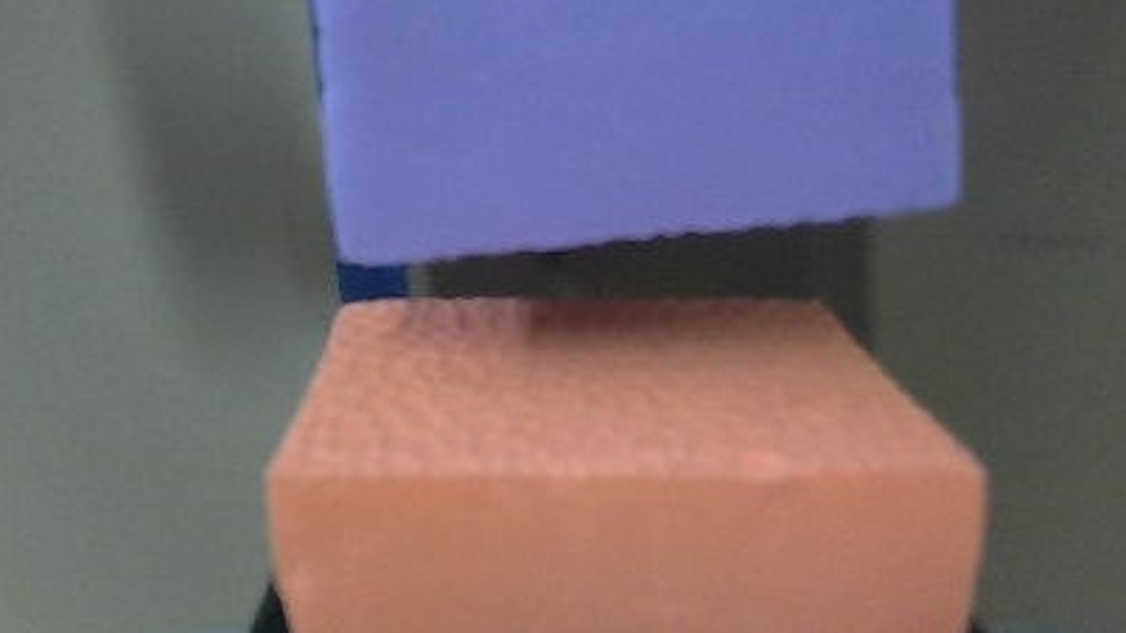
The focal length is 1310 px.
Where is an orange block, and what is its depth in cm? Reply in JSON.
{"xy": [626, 567], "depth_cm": 10.7}
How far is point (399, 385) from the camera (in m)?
0.124
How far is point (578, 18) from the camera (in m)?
0.117
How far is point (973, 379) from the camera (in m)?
0.188
